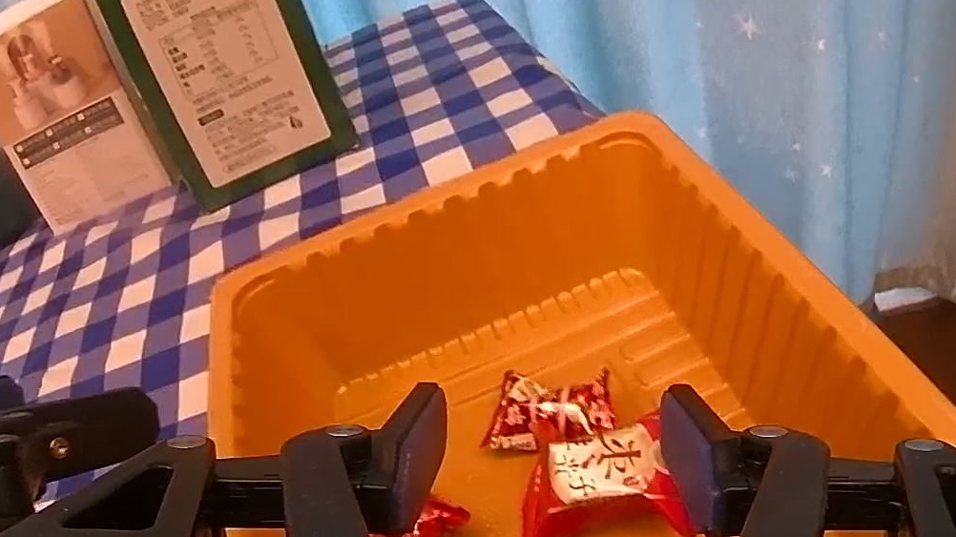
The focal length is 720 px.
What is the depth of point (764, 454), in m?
0.091
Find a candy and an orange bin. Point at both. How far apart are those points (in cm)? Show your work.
Candy: pixel (535, 414), depth ~ 26.4 cm
Orange bin: pixel (599, 246), depth ~ 33.0 cm
Gap in the image plane ~ 6.8 cm
Depth gap = 33.0 - 26.4 = 6.6 cm
Straight-line distance = sqrt(gap in the image plane**2 + depth gap**2) = sqrt(6.8**2 + 6.6**2) = 9.5 cm
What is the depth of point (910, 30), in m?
0.828
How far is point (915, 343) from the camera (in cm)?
113.3
